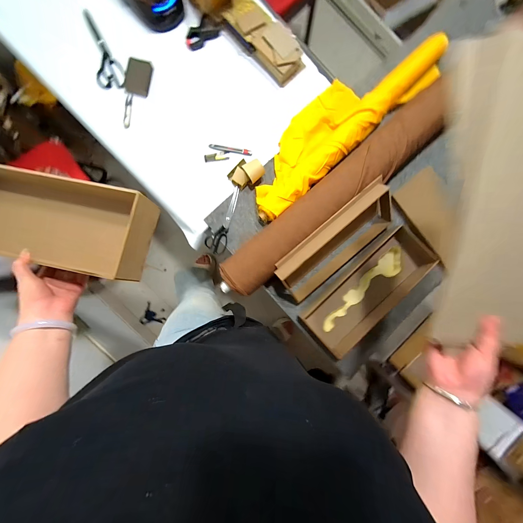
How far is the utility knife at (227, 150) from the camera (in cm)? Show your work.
Opposite edges: (208, 146), (252, 153)
Actual size across the line of sight: about 14.5 cm
Size in pixels = sqrt((252 - 208)^2 + (153 - 146)^2) = 45 px
Focal length: about 230 px
Depth = focal length * actual size / size in pixels = 230 * 14.5 / 45 = 74.1 cm
